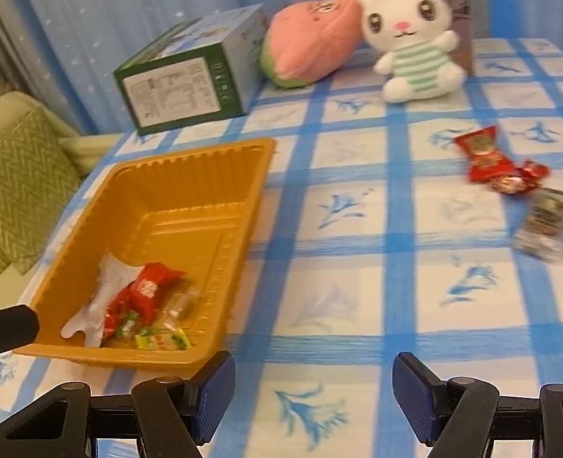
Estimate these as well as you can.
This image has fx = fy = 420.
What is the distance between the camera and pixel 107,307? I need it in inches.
around 15.8 in
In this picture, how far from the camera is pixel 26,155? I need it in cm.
around 115.0 cm
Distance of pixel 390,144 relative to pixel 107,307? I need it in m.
around 0.369 m
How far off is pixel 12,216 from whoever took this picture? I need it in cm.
around 110.9 cm
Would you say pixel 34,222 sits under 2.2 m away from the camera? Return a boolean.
true
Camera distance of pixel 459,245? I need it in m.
around 0.365 m
